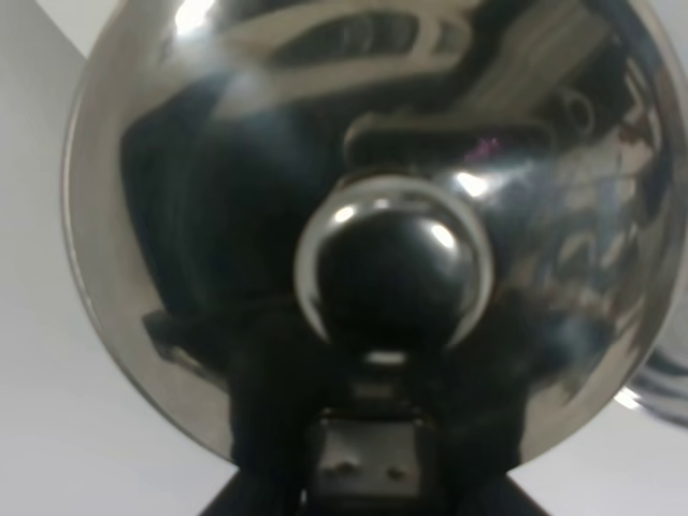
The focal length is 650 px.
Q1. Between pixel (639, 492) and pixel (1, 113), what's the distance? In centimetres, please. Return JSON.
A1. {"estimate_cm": 38.2}

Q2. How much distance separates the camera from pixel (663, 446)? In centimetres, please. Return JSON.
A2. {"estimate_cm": 30.7}

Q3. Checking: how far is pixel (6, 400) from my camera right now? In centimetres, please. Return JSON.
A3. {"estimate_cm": 37.3}

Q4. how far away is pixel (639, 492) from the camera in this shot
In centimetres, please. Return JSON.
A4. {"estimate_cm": 34.4}

